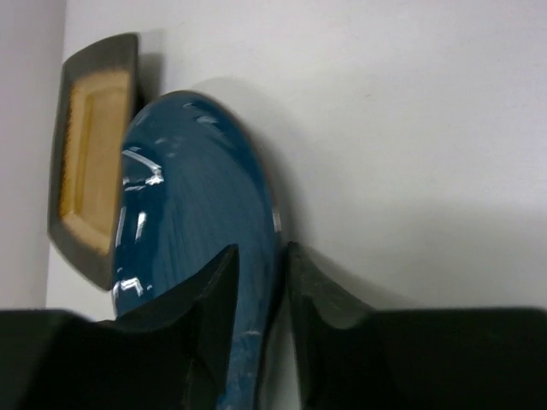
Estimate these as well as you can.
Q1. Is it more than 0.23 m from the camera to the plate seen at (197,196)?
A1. No

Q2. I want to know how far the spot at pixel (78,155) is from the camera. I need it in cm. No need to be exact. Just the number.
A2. 32

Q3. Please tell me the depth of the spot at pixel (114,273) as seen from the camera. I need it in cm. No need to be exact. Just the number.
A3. 22

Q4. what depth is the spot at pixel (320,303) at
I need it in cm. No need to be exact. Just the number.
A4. 8

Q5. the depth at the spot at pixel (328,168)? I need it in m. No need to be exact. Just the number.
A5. 0.14

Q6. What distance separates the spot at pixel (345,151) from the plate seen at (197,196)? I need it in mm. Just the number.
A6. 83

